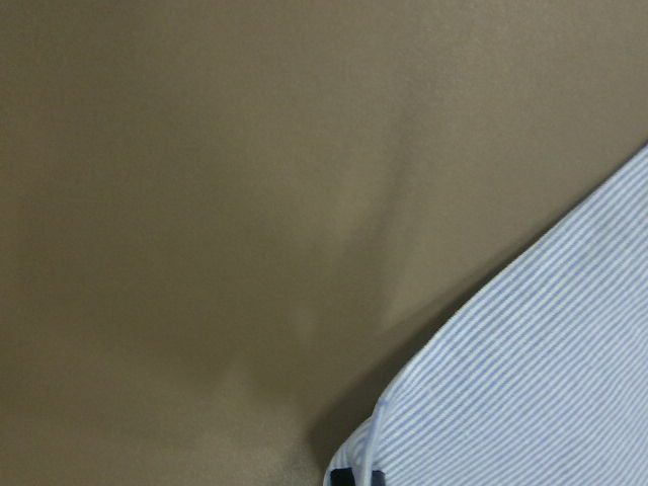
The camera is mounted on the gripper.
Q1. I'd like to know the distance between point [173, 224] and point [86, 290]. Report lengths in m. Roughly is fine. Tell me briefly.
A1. approx 0.03 m

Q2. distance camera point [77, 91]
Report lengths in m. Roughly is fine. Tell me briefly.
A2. Its depth is about 0.13 m.

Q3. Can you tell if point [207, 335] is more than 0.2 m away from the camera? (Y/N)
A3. N

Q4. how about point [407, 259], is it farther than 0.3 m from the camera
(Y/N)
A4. N

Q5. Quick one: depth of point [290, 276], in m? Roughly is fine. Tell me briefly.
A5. Around 0.15 m.

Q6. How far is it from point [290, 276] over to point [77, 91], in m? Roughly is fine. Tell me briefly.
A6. It comes to 0.08 m.

